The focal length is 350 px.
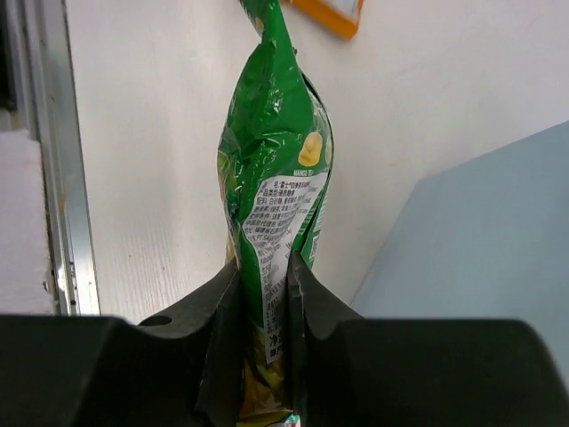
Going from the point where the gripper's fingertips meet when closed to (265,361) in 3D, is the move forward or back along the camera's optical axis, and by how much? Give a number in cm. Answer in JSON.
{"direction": "back", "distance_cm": 4.5}

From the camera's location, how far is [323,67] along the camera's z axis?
0.426 m

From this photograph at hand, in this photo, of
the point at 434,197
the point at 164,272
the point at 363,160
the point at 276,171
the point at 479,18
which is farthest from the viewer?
the point at 479,18

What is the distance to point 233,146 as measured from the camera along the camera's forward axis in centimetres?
9.5

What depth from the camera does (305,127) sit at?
3.77 inches

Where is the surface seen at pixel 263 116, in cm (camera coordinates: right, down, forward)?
(-0.5, -2.6, 8.9)

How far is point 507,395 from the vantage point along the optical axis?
0.097 ft

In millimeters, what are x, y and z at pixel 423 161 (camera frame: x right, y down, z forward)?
(172, -71, 430)

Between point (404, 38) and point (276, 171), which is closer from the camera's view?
point (276, 171)

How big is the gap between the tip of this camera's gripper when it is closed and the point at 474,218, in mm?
189

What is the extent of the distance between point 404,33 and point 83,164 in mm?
423

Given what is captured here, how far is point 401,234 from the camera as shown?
37.8cm

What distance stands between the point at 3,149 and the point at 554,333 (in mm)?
490

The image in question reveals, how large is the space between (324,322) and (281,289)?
3.4cm

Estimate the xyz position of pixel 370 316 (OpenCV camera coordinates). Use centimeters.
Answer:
(8.2, 9.4, 33.4)

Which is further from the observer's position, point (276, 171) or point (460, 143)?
point (460, 143)

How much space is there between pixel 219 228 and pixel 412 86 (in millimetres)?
299

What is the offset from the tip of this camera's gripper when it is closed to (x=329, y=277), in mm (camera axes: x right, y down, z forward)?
(57, 51, 250)

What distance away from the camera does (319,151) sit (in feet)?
0.339

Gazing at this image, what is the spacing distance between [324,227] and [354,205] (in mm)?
44

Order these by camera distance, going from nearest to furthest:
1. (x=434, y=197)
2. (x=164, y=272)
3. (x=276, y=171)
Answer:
(x=276, y=171) → (x=434, y=197) → (x=164, y=272)

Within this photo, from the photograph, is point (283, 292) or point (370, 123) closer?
point (283, 292)

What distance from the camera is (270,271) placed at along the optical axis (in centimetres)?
10.3

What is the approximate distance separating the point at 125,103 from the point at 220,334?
0.394 meters

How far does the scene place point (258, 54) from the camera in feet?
0.292

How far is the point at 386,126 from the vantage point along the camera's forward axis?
1.405ft

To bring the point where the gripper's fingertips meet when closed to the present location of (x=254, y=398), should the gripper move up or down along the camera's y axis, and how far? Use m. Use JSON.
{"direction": "down", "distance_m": 0.039}
